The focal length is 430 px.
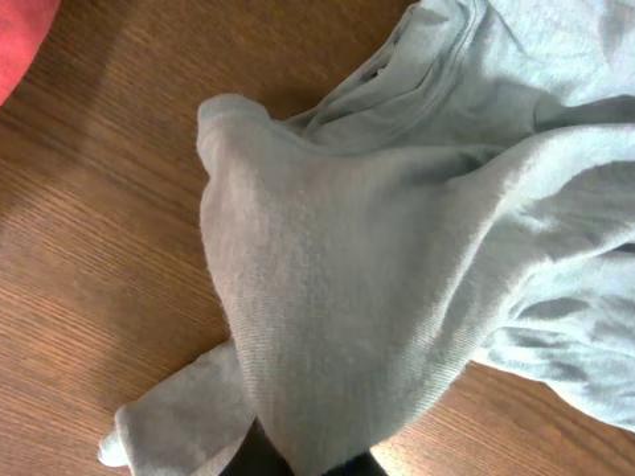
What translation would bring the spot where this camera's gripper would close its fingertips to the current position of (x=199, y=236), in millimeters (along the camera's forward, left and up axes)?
(95, 50, 35)

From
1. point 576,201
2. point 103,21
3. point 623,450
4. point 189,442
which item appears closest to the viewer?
point 103,21

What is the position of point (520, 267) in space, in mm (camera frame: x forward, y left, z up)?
(202, -95, -14)

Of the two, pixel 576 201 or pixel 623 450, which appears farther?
pixel 623 450

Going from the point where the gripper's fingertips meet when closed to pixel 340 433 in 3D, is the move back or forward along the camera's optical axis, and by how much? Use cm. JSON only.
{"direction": "back", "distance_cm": 3.0}

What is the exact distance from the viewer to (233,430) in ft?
0.632

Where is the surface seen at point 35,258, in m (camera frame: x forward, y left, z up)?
(0.176, 0.118, -0.009)

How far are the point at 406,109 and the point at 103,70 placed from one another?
0.423 ft

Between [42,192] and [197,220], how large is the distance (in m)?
0.063

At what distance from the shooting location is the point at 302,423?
69mm

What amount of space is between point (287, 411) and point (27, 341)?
0.162 m

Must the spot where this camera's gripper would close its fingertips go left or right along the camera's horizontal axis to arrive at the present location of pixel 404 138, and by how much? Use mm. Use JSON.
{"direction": "right", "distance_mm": 42}

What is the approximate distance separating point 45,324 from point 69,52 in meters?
0.114

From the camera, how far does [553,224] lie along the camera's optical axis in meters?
0.208

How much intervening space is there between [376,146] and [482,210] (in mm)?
53

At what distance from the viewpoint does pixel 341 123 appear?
187 mm

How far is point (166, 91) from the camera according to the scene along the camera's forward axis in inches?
7.00

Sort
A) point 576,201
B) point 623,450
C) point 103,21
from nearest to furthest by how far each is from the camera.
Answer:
point 103,21 → point 576,201 → point 623,450

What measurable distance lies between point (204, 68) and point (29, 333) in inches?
5.36

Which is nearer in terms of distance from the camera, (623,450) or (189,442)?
(189,442)

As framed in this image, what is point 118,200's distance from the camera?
180mm

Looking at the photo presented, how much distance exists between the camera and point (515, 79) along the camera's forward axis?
20.3 centimetres

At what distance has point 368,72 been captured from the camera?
0.190 metres

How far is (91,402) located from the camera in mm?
191

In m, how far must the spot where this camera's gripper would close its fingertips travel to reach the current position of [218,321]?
0.112

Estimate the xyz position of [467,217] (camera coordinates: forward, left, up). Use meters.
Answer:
(0.179, -0.062, 0.008)

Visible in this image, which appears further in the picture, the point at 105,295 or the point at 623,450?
the point at 623,450
